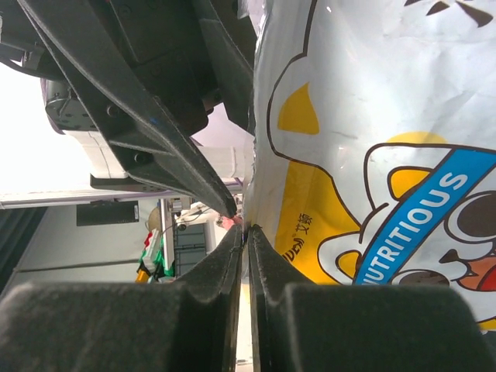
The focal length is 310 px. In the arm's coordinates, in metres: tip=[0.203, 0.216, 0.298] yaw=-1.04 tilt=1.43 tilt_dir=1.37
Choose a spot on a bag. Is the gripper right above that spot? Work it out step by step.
Bag: pixel (374, 182)
Where the gripper would land: (349, 224)
Error right in the image ≈ 0.011 m
Error up in the image ≈ 0.023 m
Image right, in the arm's axes = (cos(yaw), sin(yaw)) = (cos(-1.04), sin(-1.04)) = (0.506, -0.862)
Image up, in the arm's axes = (-sin(yaw), cos(yaw)) = (0.862, 0.506)
Move = error right · image right + error up · image up = 0.011 · (0.506, -0.862) + 0.023 · (0.862, 0.506) = (0.025, 0.002) m
Goal = tip + move = (0.203, 0.216) + (0.025, 0.002) = (0.228, 0.218) m
Length of the move = √(0.025² + 0.002²) = 0.025 m
Lined up (within 0.02 m)? 0.025 ≥ 0.02, so no
